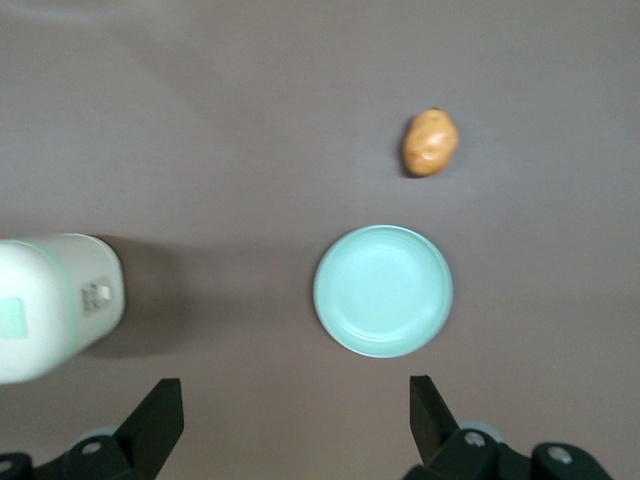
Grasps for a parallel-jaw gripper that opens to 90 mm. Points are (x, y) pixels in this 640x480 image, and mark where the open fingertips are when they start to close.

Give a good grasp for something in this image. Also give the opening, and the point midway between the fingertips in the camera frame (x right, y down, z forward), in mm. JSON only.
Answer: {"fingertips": [[400, 131], [455, 156]], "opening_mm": 85, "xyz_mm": [146, -136, 543]}

